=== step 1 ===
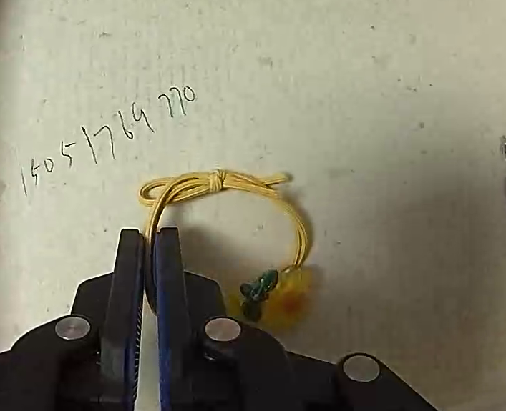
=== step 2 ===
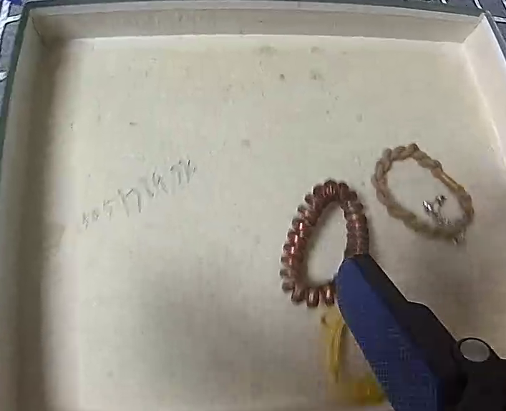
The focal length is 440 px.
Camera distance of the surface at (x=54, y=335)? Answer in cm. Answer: 18 centimeters.
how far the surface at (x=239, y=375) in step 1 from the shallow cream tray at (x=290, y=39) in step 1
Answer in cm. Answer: 13 centimeters.
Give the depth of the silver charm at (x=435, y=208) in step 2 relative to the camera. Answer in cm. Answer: 23 centimeters.
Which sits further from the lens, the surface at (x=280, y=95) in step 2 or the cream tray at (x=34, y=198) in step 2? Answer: The surface at (x=280, y=95) in step 2.
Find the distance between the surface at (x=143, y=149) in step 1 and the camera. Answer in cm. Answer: 14 centimeters.
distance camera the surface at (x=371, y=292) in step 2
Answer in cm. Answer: 10 centimeters.
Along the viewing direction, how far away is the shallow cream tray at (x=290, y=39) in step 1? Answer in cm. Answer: 16 centimeters.
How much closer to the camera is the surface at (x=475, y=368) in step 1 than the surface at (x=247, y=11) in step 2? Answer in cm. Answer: 8 centimeters.
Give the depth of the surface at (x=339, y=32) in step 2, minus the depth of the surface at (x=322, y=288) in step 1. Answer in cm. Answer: 11 centimeters.
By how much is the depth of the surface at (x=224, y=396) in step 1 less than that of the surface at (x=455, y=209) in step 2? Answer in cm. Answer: 17 centimeters.
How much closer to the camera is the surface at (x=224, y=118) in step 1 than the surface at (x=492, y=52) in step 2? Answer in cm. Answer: 11 centimeters.
